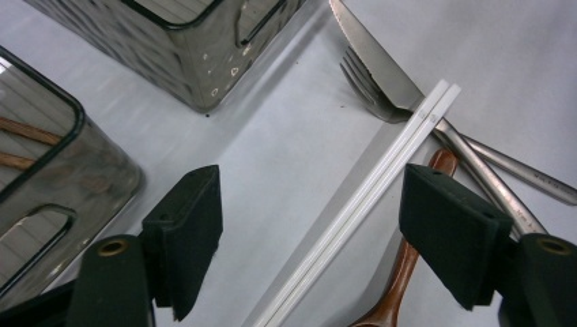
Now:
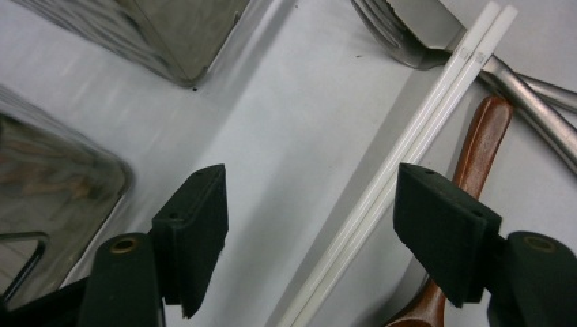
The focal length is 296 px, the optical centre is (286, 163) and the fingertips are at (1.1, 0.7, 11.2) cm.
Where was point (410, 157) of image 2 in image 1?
[376, 188]
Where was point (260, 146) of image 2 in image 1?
[257, 168]
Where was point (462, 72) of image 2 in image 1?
[419, 127]
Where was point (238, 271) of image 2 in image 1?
[226, 273]
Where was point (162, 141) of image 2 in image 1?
[174, 153]
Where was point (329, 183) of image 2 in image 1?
[311, 204]
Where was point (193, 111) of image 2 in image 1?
[204, 132]
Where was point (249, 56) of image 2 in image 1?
[255, 95]
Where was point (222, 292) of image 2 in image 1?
[209, 293]
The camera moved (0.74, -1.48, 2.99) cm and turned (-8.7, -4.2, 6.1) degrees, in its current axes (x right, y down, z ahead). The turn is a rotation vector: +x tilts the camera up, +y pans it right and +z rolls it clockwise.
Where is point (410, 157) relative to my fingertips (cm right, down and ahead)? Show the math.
Match in image 1: (376, 188)
Lens distortion: small
With the camera's turn undone = (376, 188) rotated by (8.7, 4.2, -6.1) degrees = (400, 132)
Shift in y = 132 − 157 = -25 px
Pixels from centre = 132 − 163 = -31 px
Depth = (focal length × move down − pixels from centre × move ahead) / shift = (296 × (-1.48) − (-31) × 2.99) / (-25) = (-438.08 − (-92.69)) / (-25) = -345.39 / (-25) = 13.8 cm
Right of the camera = (x − centre x) × depth / focal length = (410 − 286) × 13.8 / 296 = 5.8 cm
Down from the camera = (y − centre y) × depth / focal length = (157 − 163) × 13.8 / 296 = -0.3 cm
From the fingertips = (right, down, depth) − fingertips = (5.8, -0.3, 13.8) − (1.1, 0.7, 11.2) = (4.7, -1.0, 2.6) cm
Between the fingers? no
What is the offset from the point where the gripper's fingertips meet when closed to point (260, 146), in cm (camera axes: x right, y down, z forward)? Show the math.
Match in image 1: (257, 168)
Lens distortion: small
With the camera's turn undone = (257, 168) rotated by (8.7, 4.2, -6.1) degrees = (277, 125)
Shift in y = 125 − 146 = -21 px
Pixels from centre = 125 − 163 = -38 px
Depth = (focal length × move down − pixels from centre × move ahead) / shift = (296 × (-1.48) − (-38) × 2.99) / (-21) = (-438.08 − (-113.62)) / (-21) = -324.46 / (-21) = 15.5 cm
Right of the camera = (x − centre x) × depth / focal length = (260 − 286) × 15.5 / 296 = -1.4 cm
Down from the camera = (y − centre y) × depth / focal length = (146 − 163) × 15.5 / 296 = -0.9 cm
From the fingertips = (right, down, depth) − fingertips = (-1.4, -0.9, 15.5) − (1.1, 0.7, 11.2) = (-2.5, -1.6, 4.3) cm
Between the fingers? no
